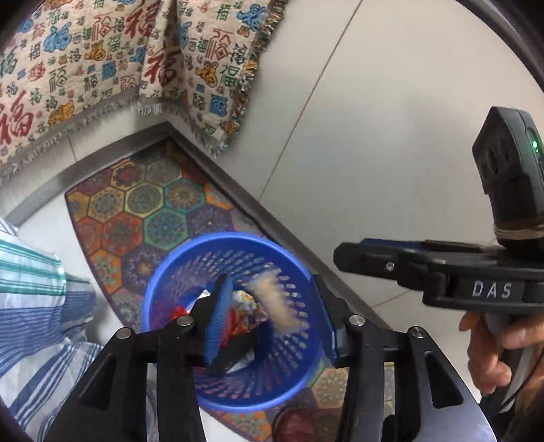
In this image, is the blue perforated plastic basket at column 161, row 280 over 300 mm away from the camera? Nope
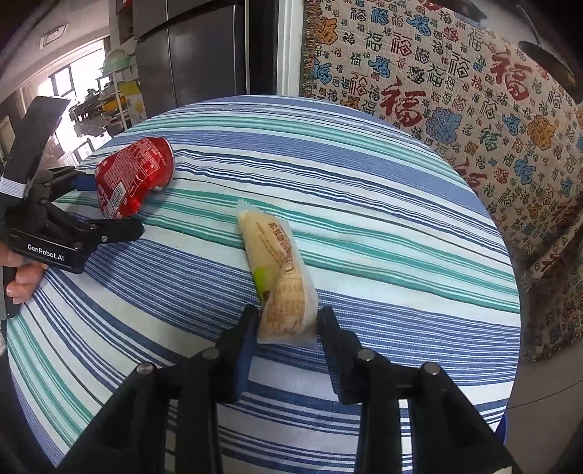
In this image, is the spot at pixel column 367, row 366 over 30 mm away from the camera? Yep
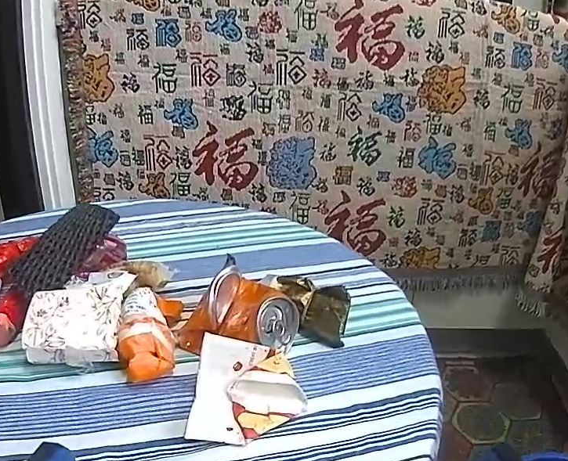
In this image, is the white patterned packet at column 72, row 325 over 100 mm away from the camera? Yep
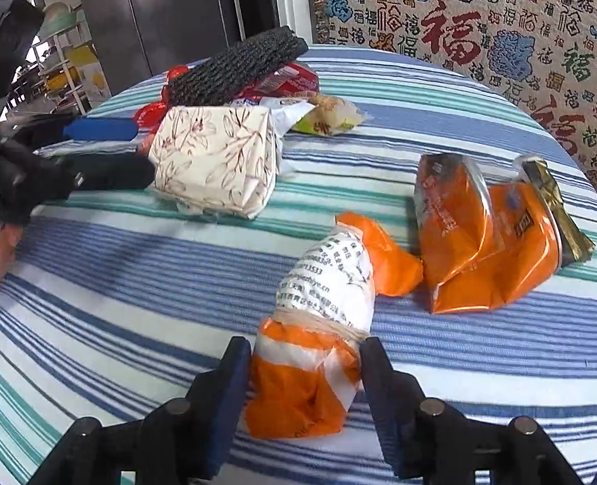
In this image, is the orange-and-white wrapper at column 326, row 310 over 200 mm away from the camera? Nope
